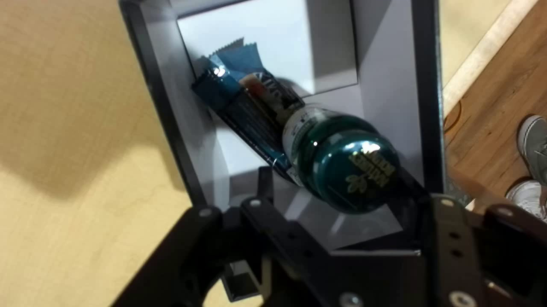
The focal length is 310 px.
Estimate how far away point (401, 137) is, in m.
0.18
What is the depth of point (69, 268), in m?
0.27
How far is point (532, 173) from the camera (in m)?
1.18
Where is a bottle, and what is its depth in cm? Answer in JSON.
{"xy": [342, 157], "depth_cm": 14.2}
